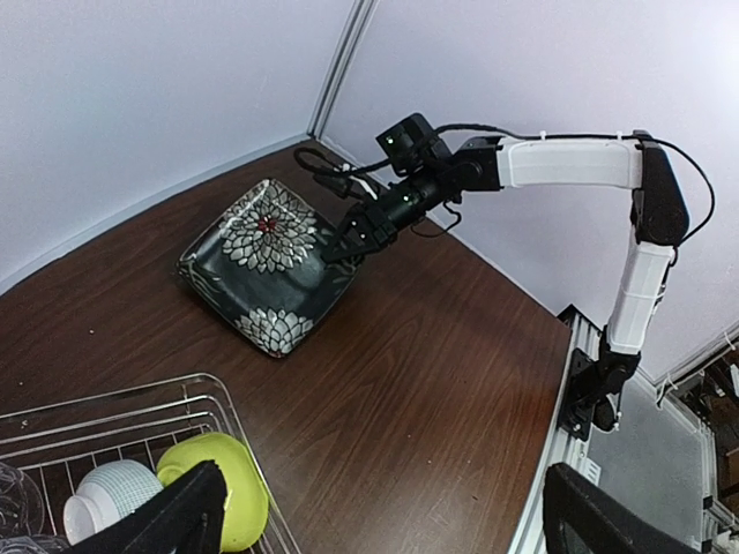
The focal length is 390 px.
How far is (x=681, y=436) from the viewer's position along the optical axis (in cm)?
67.5

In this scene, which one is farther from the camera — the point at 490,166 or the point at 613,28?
the point at 613,28

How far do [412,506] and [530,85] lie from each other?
0.69m

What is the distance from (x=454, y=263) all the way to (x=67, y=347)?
63.3cm

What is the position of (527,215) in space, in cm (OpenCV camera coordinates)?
(29.9, -15.0, 74.2)

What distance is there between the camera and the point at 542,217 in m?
0.73

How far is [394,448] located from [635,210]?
42.5 cm

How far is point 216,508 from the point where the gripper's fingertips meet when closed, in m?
0.05

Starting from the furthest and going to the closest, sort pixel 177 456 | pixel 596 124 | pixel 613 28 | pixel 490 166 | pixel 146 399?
pixel 596 124 > pixel 613 28 > pixel 490 166 > pixel 146 399 > pixel 177 456

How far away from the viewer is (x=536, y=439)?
53.1 cm

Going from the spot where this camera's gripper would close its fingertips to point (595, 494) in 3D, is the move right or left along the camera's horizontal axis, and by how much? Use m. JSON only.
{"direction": "right", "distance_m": 0.048}

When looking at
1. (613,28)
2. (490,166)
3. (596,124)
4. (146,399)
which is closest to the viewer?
(146,399)

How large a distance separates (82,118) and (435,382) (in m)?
0.59

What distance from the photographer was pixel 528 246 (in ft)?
2.54

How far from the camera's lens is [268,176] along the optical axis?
0.67 meters

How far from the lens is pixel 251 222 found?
0.49m

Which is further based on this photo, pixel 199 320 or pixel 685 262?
pixel 685 262

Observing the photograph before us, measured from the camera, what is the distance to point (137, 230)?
0.49 metres

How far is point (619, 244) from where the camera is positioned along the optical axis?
0.67 metres

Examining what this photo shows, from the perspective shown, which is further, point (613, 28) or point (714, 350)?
point (714, 350)

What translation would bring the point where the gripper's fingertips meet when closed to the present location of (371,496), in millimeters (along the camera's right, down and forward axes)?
(-10, 179, 301)

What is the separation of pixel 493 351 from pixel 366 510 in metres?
0.34

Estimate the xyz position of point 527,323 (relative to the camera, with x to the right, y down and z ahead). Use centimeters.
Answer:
(27.7, 6.4, 69.3)

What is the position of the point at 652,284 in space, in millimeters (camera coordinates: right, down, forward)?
(362, -6, 429)

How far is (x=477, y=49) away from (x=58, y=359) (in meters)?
0.81

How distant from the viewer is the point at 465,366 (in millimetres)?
570

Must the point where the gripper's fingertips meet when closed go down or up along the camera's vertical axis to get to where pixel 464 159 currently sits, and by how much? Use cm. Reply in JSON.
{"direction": "up", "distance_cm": 21.0}
